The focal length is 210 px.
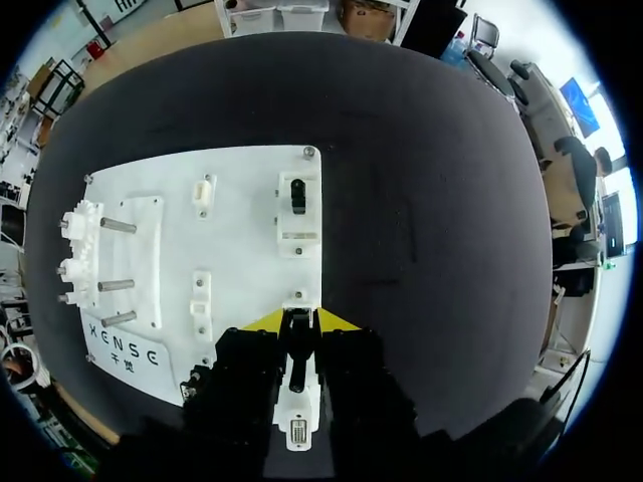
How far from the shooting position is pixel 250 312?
0.150 meters

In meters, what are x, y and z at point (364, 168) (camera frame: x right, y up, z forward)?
(0.048, 0.059, 0.178)

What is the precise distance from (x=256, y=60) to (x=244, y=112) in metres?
0.094

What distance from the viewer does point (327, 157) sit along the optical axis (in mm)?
178

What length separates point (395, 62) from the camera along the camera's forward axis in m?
0.203

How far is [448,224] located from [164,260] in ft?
0.865

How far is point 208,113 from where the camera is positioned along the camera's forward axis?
0.581 feet

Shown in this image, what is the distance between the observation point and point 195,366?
129 millimetres

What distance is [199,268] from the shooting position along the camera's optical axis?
15.2 centimetres

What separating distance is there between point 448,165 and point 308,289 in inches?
7.59

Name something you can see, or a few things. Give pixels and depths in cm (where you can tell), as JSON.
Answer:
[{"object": "black socket", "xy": [297, 196], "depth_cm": 11.4}, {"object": "slim black plug", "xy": [297, 351]}, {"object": "white socket board", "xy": [246, 271], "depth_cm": 15.4}]

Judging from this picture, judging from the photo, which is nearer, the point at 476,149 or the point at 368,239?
the point at 368,239

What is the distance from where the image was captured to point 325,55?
0.196 m

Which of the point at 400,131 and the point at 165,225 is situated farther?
the point at 400,131

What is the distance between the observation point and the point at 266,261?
0.511ft

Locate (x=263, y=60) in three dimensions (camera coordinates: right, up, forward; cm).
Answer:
(-5.6, 21.2, 19.0)

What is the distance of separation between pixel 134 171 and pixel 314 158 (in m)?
0.187
